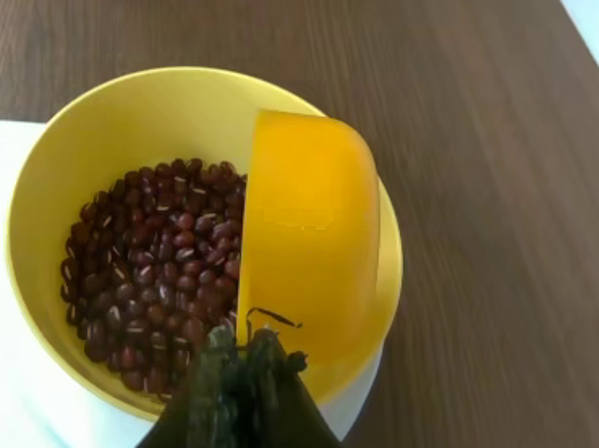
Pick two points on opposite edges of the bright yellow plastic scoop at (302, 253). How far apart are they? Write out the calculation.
Physical size: about 2.8 cm
Endpoints: (243, 253), (378, 253)
Size in pixels = 378 - 243 = 135 px
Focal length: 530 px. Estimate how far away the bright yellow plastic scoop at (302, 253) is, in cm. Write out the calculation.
Distance from the camera = focal length * physical size / size in pixels = 530 * 2.8 / 135 = 11.0 cm
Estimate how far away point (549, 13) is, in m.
0.45
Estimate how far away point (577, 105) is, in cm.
38.4
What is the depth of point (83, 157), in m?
0.18
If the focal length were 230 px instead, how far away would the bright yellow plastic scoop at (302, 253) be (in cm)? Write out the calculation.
Distance from the camera = focal length * physical size / size in pixels = 230 * 2.8 / 135 = 4.8 cm
